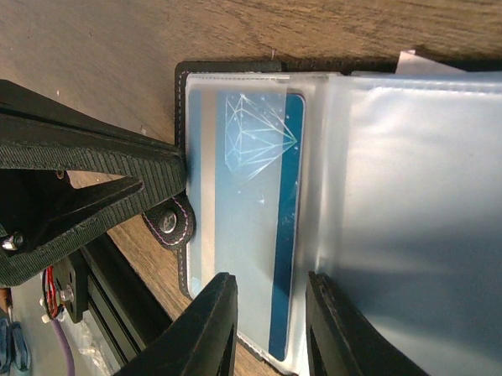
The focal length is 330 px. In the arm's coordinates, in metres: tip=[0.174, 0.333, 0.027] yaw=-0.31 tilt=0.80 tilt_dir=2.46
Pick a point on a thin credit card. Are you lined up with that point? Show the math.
Thin credit card: pixel (243, 136)
Going straight down, the gripper lands at: (285, 285)
Error right in the image ≈ -0.017 m
Error up in the image ≈ 0.044 m
Image right, in the arm's axes = (cos(yaw), sin(yaw)) = (cos(-0.31), sin(-0.31)) = (0.952, -0.305)
Image up, in the arm's axes = (-sin(yaw), cos(yaw)) = (0.305, 0.952)
Move = error right * image right + error up * image up = -0.017 * (0.952, -0.305) + 0.044 * (0.305, 0.952) = (-0.003, 0.047) m
New position = tip + move = (0.174, 0.333) + (-0.003, 0.047) = (0.171, 0.380) m
Length of the move = sqrt((-0.003)^2 + 0.047^2) = 0.047 m
Lined up (within 0.02 m)? 0.047 >= 0.02, so no
